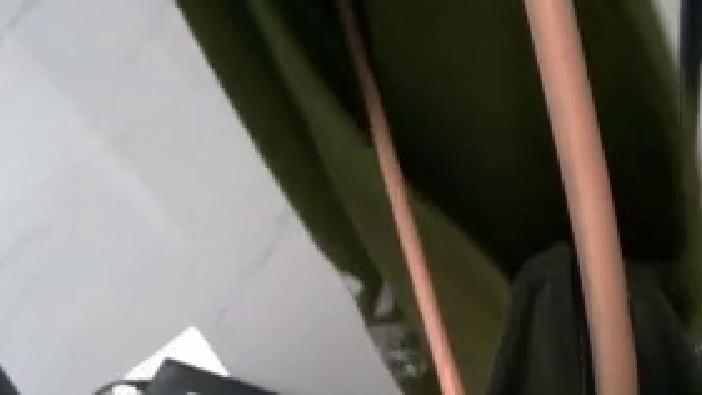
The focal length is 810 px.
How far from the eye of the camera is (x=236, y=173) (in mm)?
1510

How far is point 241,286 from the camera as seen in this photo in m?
1.370

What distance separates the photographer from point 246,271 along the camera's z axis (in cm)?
138.3

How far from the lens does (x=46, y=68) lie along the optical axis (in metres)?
1.823

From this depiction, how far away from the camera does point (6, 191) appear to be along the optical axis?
5.439ft

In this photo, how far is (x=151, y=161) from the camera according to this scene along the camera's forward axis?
1.589 metres

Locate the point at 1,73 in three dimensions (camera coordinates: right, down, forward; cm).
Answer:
(-69.3, -24.1, 185.8)

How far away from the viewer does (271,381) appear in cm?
125.2

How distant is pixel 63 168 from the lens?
1.646 meters

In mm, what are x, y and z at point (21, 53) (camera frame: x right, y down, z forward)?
(-660, -285, 1878)

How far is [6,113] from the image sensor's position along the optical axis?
1.784 m
